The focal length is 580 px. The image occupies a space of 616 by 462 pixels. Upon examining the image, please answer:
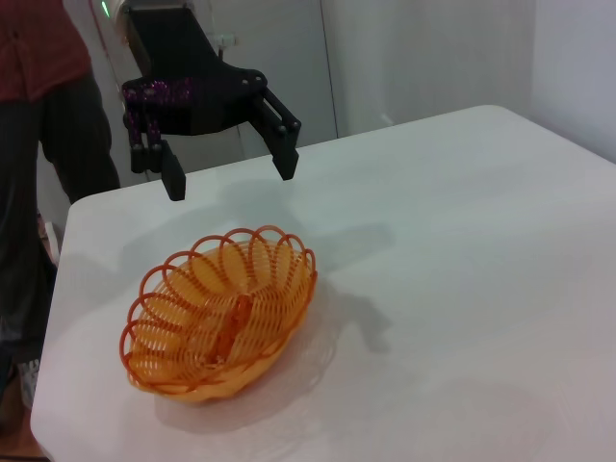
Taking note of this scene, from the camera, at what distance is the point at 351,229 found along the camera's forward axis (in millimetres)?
612

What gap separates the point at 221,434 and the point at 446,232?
30.4cm

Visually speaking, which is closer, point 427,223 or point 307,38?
point 427,223

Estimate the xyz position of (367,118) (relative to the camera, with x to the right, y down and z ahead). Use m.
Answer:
(0.171, -0.371, 1.895)

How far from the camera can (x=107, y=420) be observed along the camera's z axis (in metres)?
0.420

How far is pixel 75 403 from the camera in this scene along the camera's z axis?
0.437 m

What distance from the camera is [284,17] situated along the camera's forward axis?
2013mm

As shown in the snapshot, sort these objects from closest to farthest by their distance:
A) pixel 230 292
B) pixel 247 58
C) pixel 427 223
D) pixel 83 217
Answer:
pixel 230 292, pixel 427 223, pixel 83 217, pixel 247 58

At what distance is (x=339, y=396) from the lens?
41.6cm

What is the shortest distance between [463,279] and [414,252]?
61 mm

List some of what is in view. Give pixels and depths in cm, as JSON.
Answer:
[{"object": "basket", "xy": [218, 308], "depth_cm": 49.2}]

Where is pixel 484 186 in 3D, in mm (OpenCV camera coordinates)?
(192, -53, 662)

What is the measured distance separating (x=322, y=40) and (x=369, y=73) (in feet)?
1.307

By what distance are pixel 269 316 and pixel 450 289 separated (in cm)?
16.0

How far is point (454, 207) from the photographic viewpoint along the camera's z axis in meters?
0.628

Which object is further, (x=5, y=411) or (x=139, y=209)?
(x=5, y=411)

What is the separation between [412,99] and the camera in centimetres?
152.1

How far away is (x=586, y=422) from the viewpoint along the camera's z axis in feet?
1.235
